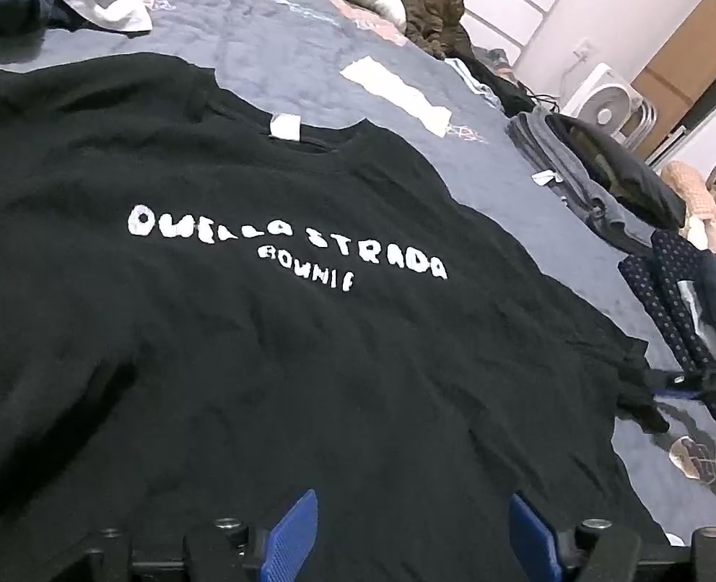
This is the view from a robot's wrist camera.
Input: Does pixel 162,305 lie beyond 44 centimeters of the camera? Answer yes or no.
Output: no
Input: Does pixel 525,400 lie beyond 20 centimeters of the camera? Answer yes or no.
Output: yes
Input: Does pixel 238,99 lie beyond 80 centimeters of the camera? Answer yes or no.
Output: no
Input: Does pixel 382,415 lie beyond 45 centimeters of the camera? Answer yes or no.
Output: no
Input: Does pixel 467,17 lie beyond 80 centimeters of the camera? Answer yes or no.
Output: yes
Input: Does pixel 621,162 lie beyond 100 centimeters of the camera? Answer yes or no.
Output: no
